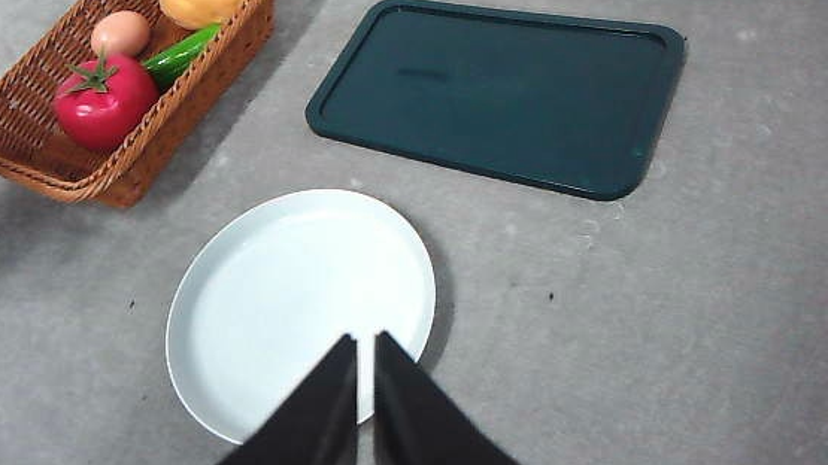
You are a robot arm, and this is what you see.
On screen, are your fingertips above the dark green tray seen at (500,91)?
No.
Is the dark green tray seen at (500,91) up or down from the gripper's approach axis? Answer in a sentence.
In the gripper's own frame, pointing straight at the dark green tray seen at (500,91) requires the gripper to move down.
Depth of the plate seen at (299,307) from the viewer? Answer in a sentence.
The plate seen at (299,307) has a depth from the camera of 46 cm.
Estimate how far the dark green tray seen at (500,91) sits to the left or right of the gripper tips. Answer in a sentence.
The lateral shift required before the jaws line up with the dark green tray seen at (500,91) is 11 cm to the right.
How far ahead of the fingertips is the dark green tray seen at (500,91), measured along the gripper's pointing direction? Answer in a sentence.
Ignoring sideways offset, the dark green tray seen at (500,91) is ahead of the fingertips along the tool axis by 41 cm.
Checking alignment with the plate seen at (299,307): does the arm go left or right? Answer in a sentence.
The side of the gripper that the plate seen at (299,307) is on is the left.
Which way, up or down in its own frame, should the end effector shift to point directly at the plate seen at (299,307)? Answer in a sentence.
In the gripper's own frame, pointing straight at the plate seen at (299,307) requires the gripper to move down.
